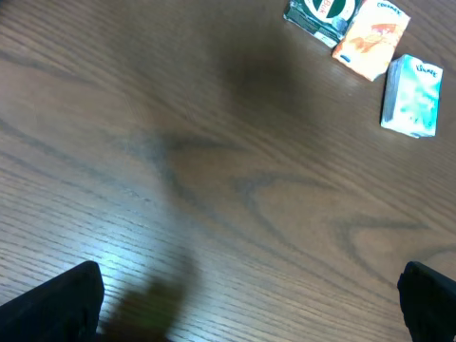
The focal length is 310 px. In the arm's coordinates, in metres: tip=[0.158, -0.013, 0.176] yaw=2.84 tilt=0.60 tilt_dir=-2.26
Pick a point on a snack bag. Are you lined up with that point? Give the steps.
Snack bag: pixel (365, 48)
Spot straight below the gripper: (194, 228)
Gap right in the picture ≈ 0.156 m
Gap up in the picture ≈ 0.172 m
Picture right, in the arm's axes = (cos(yaw), sin(yaw)) = (cos(2.84), sin(2.84)) = (-0.955, 0.297)
Picture up, in the arm's axes = (-sin(yaw), cos(yaw)) = (-0.297, -0.955)
Move = gap right × picture right + gap up × picture up = 0.156 × (-0.955, 0.297) + 0.172 × (-0.297, -0.955) = (-0.200, -0.118) m
New position = tip + move = (0.158, -0.013) + (-0.200, -0.118) = (-0.042, -0.131) m
Distance to move = √((-0.200)² + (-0.118)²) = 0.232 m
Lined up (within 0.02 m)? 0.232 ≥ 0.02, so no
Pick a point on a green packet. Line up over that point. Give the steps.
Green packet: pixel (323, 17)
Spot straight below the gripper: (194, 228)
Gap right in the picture ≈ 0.113 m
Gap up in the picture ≈ 0.199 m
Picture right, in the arm's axes = (cos(yaw), sin(yaw)) = (cos(2.84), sin(2.84)) = (-0.955, 0.297)
Picture up, in the arm's axes = (-sin(yaw), cos(yaw)) = (-0.297, -0.955)
Move = gap right × picture right + gap up × picture up = 0.113 × (-0.955, 0.297) + 0.199 × (-0.297, -0.955) = (-0.167, -0.156) m
New position = tip + move = (0.158, -0.013) + (-0.167, -0.156) = (-0.009, -0.169) m
Distance to move = √((-0.167)² + (-0.156)²) = 0.229 m
Lined up already (within 0.02 m)? 0.229 ≥ 0.02, so no
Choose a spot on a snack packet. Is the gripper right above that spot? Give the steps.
Snack packet: pixel (409, 114)
Spot straight below the gripper: (194, 228)
Gap right in the picture ≈ 0.207 m
Gap up in the picture ≈ 0.112 m
Picture right, in the arm's axes = (cos(yaw), sin(yaw)) = (cos(2.84), sin(2.84)) = (-0.955, 0.297)
Picture up, in the arm's axes = (-sin(yaw), cos(yaw)) = (-0.297, -0.955)
Move = gap right × picture right + gap up × picture up = 0.207 × (-0.955, 0.297) + 0.112 × (-0.297, -0.955) = (-0.231, -0.045) m
New position = tip + move = (0.158, -0.013) + (-0.231, -0.045) = (-0.073, -0.058) m
Distance to move = √((-0.231)² + (-0.045)²) = 0.235 m
Lined up (within 0.02 m)? 0.235 ≥ 0.02, so no
